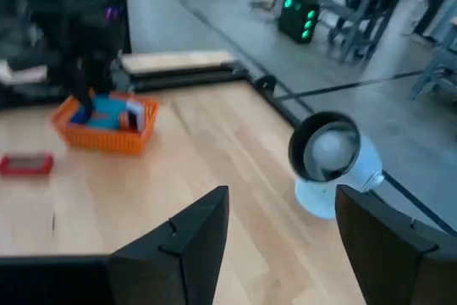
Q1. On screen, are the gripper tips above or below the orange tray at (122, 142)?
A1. Below.

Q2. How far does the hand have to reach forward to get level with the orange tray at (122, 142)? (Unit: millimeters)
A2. 345 mm.

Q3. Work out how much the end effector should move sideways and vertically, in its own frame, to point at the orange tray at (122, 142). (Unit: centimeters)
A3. Left by 24.5 cm; down by 9.7 cm.

